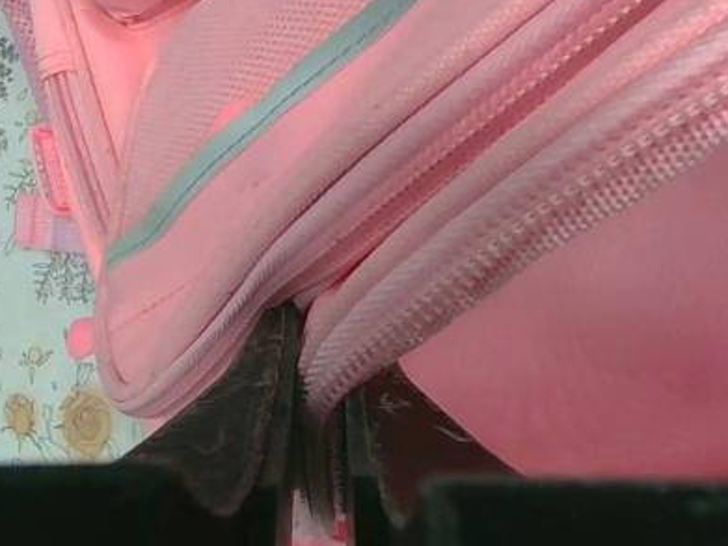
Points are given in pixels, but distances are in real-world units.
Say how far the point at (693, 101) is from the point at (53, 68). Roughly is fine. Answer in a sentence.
As the crow flies, the point at (693, 101) to the point at (53, 68) is 0.23 metres.
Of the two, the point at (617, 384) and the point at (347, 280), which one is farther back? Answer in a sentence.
Measured from the camera, the farther of the point at (617, 384) and the point at (347, 280) is the point at (617, 384).
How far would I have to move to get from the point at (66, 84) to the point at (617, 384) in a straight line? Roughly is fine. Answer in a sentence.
The actual distance between the point at (66, 84) and the point at (617, 384) is close to 0.19 metres.
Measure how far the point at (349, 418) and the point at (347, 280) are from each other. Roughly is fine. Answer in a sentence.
As the crow flies, the point at (349, 418) to the point at (347, 280) is 0.02 metres.
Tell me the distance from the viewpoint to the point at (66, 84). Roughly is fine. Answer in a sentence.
In camera coordinates, the point at (66, 84) has a depth of 0.26 metres.
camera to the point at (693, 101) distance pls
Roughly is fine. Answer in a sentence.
The range from the camera to the point at (693, 101) is 0.09 metres.
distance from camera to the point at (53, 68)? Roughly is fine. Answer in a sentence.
The camera sees the point at (53, 68) at a depth of 0.26 metres.
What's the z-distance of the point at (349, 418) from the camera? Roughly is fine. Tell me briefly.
The depth of the point at (349, 418) is 0.10 metres.
